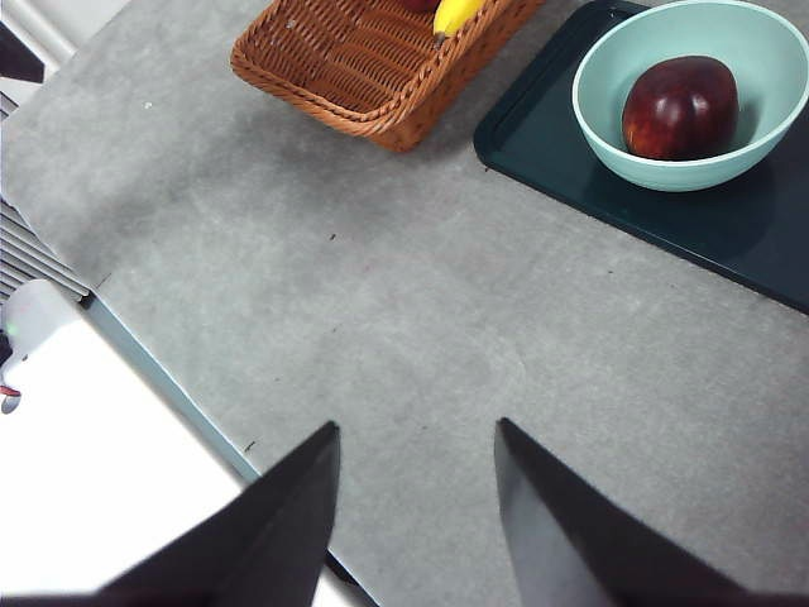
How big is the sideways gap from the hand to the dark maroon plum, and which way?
right by 14.2 cm
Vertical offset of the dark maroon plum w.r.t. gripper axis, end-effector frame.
up by 5.9 cm
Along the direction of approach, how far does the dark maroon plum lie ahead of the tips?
21.7 cm
